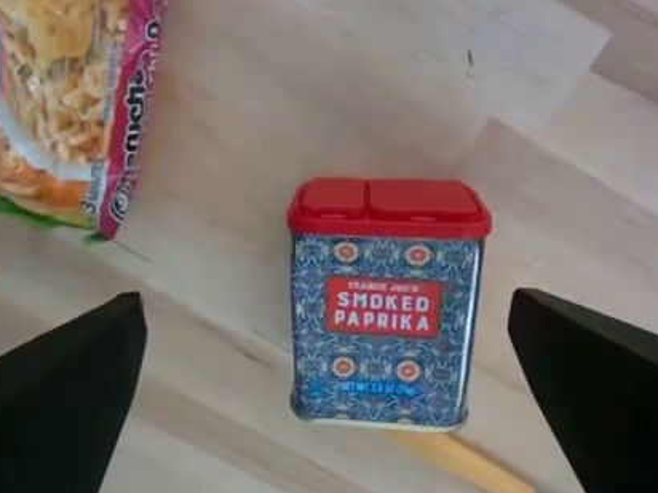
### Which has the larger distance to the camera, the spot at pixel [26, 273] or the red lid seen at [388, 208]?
spot at pixel [26, 273]

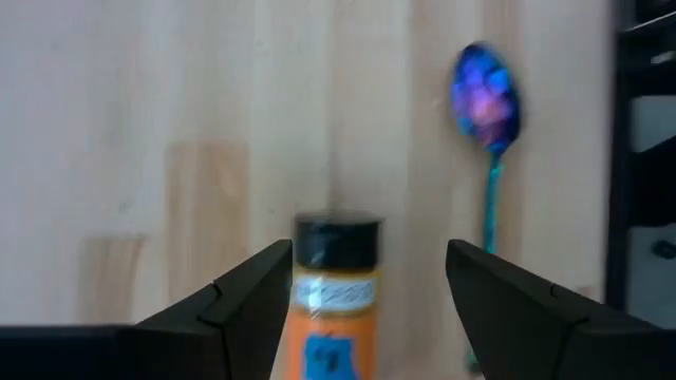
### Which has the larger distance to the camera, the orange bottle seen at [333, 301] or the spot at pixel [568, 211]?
spot at pixel [568, 211]

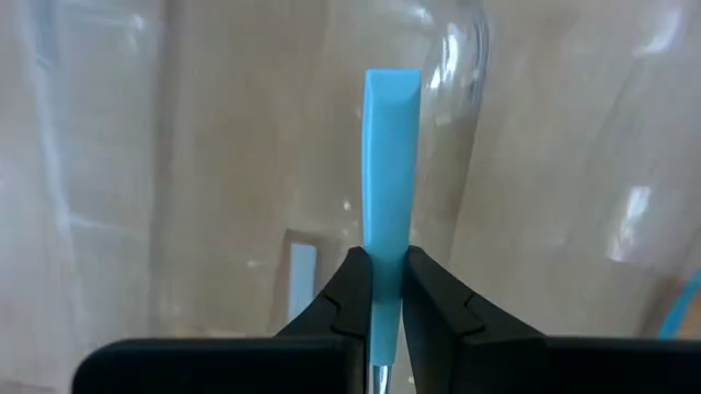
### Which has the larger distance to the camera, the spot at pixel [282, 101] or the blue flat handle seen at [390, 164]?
spot at pixel [282, 101]

